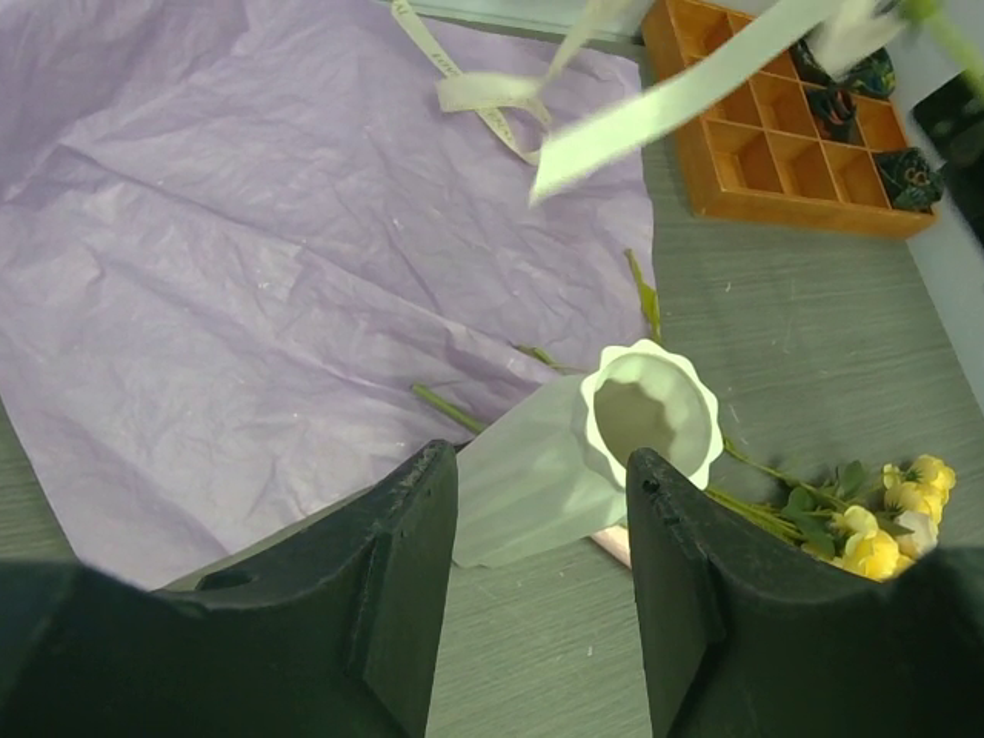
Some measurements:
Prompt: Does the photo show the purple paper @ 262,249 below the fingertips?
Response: No.

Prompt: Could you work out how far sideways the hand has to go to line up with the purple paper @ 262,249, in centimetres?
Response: 18.8 centimetres to the left.

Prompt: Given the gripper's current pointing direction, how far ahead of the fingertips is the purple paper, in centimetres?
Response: Roughly 26.3 centimetres.

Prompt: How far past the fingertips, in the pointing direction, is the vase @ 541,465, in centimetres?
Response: Roughly 8.2 centimetres.

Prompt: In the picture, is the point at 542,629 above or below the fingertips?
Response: Below.

